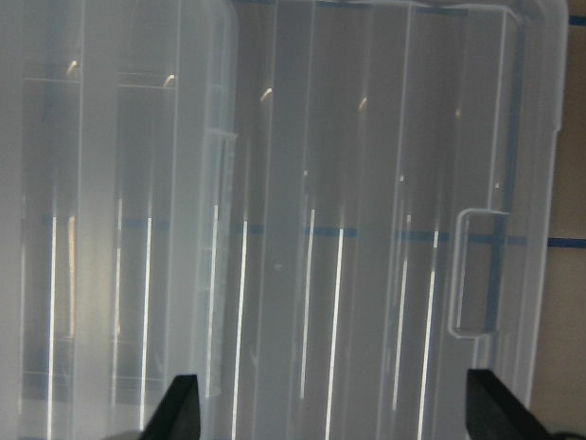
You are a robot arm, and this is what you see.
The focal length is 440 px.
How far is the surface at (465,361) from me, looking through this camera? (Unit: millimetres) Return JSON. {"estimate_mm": 489}
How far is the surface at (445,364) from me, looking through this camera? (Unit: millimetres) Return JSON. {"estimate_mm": 488}
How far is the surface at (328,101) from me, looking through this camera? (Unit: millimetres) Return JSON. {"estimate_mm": 463}
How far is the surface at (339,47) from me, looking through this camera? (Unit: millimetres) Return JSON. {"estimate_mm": 460}
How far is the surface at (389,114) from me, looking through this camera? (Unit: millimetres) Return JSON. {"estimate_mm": 467}
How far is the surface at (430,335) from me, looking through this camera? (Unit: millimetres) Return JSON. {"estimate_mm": 485}
